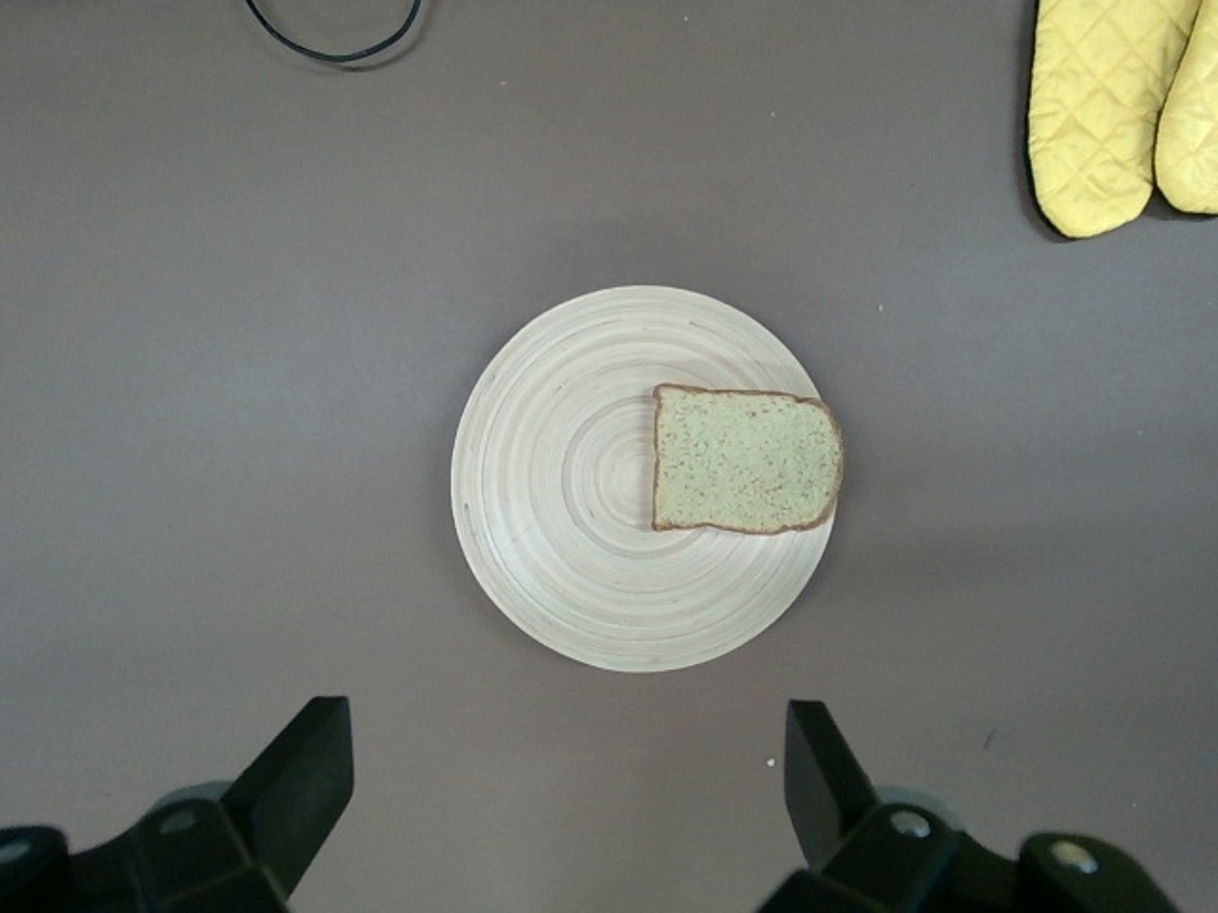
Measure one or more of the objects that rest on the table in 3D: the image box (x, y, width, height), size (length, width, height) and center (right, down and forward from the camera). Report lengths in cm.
1. round white plate: [451, 287, 381, 384], [29.9, 28.4, 3.7], [2.0, 2.1, 59.6] cm

